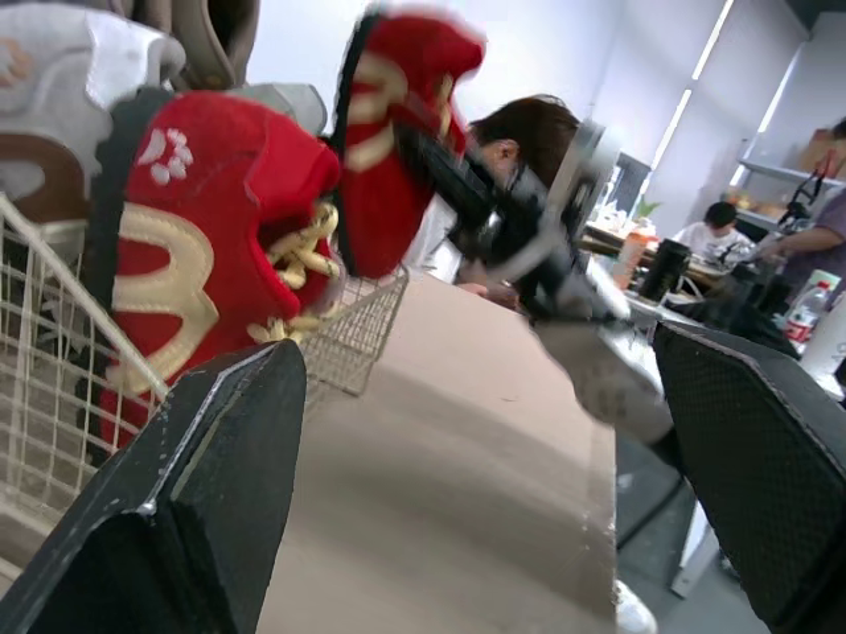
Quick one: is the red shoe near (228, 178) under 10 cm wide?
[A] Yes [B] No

A

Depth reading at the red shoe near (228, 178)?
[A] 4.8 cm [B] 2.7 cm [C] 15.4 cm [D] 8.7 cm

C

